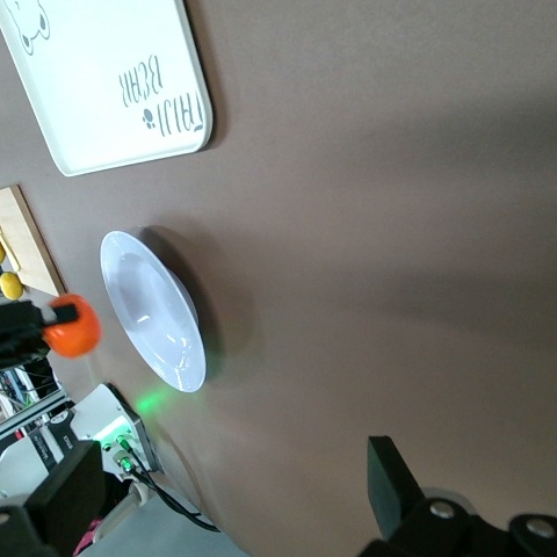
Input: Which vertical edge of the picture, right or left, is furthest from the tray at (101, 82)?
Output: Right.
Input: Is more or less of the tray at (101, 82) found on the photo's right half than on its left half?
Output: Less.
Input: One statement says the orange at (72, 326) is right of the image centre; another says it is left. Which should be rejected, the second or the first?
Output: The first.
